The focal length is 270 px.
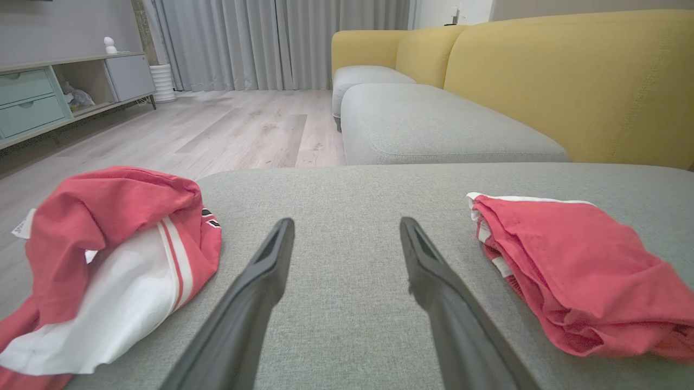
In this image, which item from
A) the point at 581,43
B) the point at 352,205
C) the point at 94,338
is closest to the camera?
the point at 94,338

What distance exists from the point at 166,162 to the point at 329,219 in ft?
4.90

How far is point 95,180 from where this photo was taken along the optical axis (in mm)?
207

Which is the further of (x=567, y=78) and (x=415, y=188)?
(x=567, y=78)

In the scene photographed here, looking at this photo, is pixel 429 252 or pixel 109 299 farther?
pixel 109 299

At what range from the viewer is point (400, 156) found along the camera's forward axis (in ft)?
2.13

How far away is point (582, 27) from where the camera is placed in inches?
27.86

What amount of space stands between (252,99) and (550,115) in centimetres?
289.6

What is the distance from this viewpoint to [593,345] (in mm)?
167

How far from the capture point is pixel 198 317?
0.22 meters

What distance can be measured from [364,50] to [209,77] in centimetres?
208.1

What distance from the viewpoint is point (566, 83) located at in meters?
0.74

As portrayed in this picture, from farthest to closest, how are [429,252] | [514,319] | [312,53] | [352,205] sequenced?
[312,53] → [352,205] → [514,319] → [429,252]

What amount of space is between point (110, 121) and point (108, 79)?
14.91 inches

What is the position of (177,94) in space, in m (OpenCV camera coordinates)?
(-2.094, -1.387, 3.197)

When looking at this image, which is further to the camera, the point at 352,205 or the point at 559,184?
the point at 559,184

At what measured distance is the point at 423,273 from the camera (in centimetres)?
8.0

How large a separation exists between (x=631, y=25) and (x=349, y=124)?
2.766ft

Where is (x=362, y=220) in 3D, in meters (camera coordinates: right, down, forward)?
(0.019, 0.017, 0.323)

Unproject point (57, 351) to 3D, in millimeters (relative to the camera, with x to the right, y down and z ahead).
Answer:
(-185, 93, 156)

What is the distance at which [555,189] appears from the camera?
0.39 metres

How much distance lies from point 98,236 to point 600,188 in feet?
2.01

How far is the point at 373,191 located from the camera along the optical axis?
38.7cm
